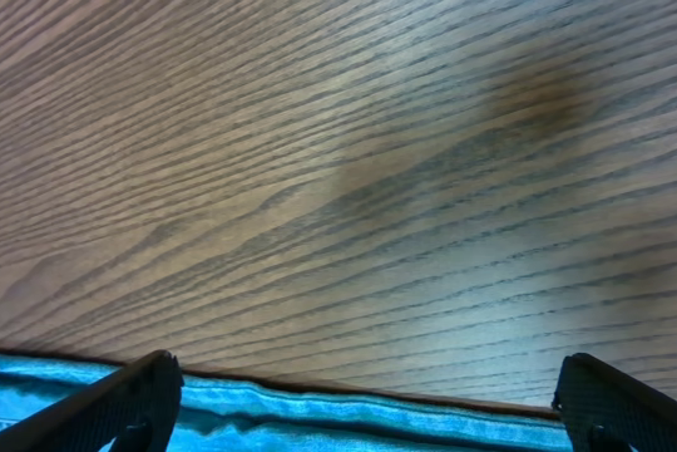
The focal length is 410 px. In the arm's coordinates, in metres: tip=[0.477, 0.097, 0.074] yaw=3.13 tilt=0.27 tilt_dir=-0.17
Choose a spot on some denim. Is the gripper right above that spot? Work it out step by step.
Denim: at (240, 416)
Going straight down, the gripper lands at: (421, 239)
Error right in the picture ≈ -0.097 m
Error up in the picture ≈ -0.120 m
Picture right, in the arm's axes = (cos(yaw), sin(yaw)) = (cos(3.13), sin(3.13)) = (-1.000, 0.012)
Picture up, in the arm's axes = (-sin(yaw), cos(yaw)) = (-0.012, -1.000)
Move = error right * picture right + error up * picture up = -0.097 * (-1.000, 0.012) + (-0.120) * (-0.012, -1.000) = (0.098, 0.119) m
Goal = tip + move = (0.477, 0.097) + (0.098, 0.119) = (0.575, 0.216) m
Distance to move = sqrt(0.098^2 + 0.119^2) = 0.154 m
Lined up (within 0.02 m)? 0.154 >= 0.02, so no
